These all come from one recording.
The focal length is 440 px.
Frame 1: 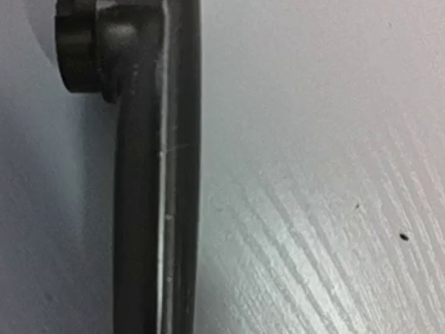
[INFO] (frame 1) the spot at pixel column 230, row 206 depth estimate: 90 mm
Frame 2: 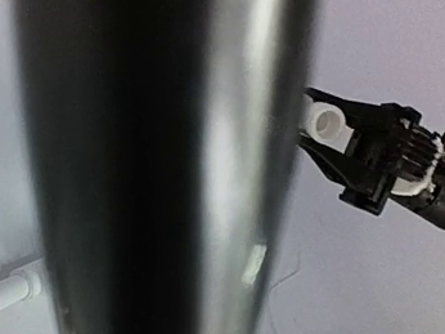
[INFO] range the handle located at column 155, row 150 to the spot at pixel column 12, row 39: 587 mm
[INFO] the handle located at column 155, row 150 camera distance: 37 mm
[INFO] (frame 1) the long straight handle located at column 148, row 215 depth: 59 mm
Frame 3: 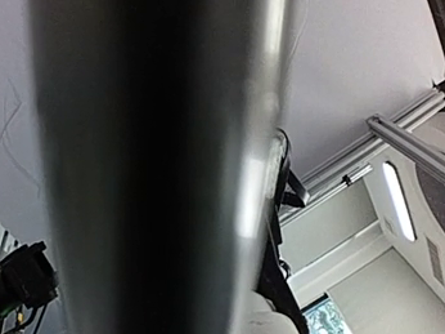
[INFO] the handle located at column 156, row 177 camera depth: 34 mm
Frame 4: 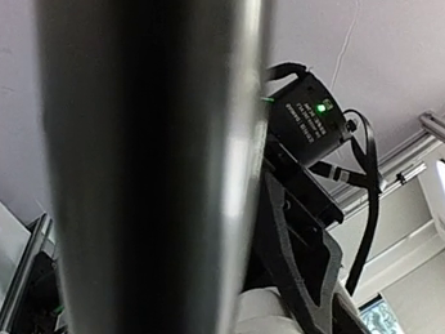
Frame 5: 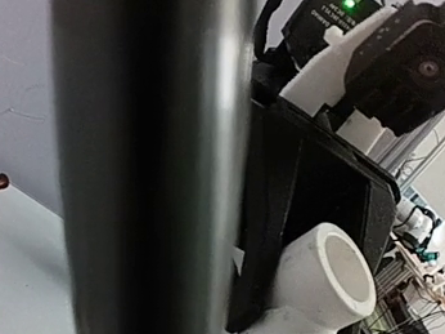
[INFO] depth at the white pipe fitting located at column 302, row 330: 120 mm
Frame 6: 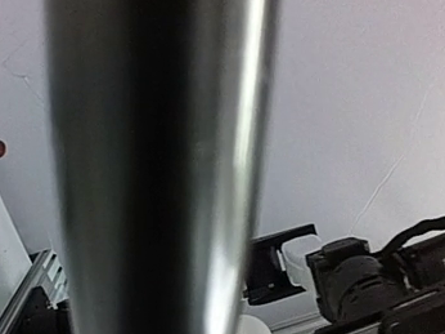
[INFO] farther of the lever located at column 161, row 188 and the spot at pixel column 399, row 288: The spot at pixel column 399, row 288
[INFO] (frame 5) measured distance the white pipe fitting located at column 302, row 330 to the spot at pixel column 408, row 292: 3073 mm
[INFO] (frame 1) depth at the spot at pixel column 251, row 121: 89 mm
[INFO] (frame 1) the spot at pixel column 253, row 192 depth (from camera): 90 mm
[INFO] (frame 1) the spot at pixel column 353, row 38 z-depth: 91 mm
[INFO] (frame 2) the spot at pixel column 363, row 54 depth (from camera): 720 mm
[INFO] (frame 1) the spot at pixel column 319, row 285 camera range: 94 mm
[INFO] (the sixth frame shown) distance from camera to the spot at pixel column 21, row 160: 684 mm
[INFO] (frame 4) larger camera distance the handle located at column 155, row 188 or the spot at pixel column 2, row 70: The spot at pixel column 2, row 70
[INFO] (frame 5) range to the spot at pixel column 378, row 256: 164 mm
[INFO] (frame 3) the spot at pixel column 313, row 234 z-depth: 5331 mm
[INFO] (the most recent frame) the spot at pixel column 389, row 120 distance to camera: 728 mm
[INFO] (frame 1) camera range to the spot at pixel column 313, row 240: 93 mm
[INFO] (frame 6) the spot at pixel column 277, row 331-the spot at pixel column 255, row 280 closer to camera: The spot at pixel column 255, row 280
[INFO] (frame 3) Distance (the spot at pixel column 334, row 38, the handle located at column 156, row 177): 785 mm
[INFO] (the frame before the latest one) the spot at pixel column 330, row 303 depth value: 121 mm
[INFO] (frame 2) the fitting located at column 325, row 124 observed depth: 364 mm
